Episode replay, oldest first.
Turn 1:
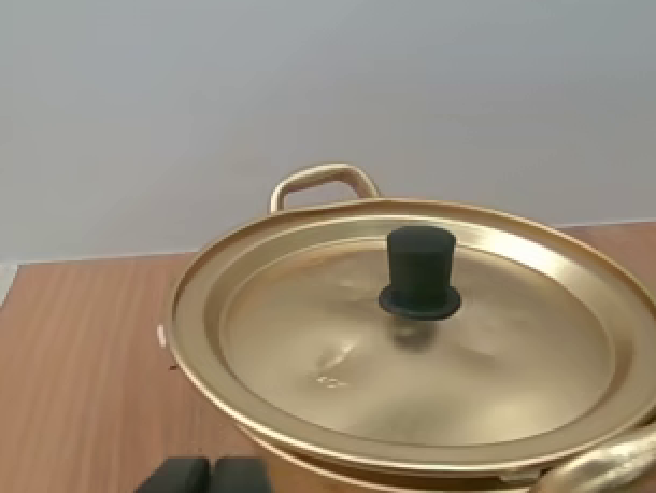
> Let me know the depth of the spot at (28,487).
32.0 centimeters
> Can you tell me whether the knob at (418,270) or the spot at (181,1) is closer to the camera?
the knob at (418,270)
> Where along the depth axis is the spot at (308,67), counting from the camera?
44.8 centimeters
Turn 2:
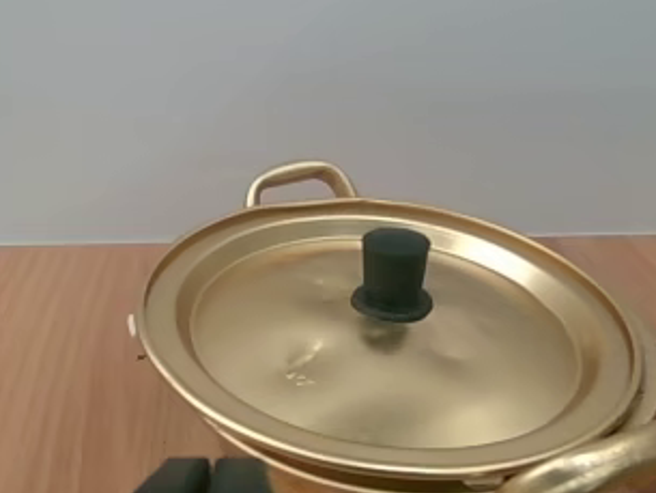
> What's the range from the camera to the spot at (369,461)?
21.9 centimeters
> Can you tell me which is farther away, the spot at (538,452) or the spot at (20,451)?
the spot at (20,451)
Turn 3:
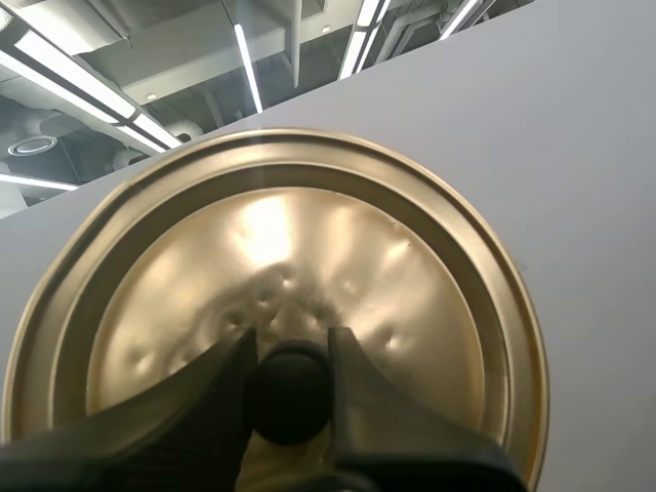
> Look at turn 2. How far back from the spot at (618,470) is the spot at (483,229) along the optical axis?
14.3 centimeters
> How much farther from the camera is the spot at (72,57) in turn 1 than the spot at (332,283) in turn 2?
13.8 centimeters
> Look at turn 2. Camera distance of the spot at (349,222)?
34.9 centimeters
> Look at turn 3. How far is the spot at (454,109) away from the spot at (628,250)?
19.4 centimeters
